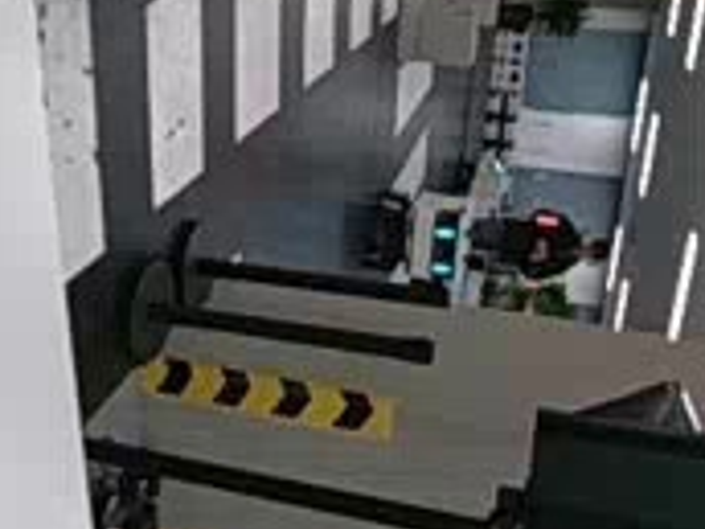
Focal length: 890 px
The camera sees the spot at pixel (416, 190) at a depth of 8.50 m.
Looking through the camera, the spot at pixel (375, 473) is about 2.72 m away.
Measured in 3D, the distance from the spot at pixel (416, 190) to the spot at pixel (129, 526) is 6.13 m.
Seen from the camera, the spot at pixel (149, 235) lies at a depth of 2.69 m.
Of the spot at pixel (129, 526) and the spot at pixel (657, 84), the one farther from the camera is the spot at pixel (657, 84).
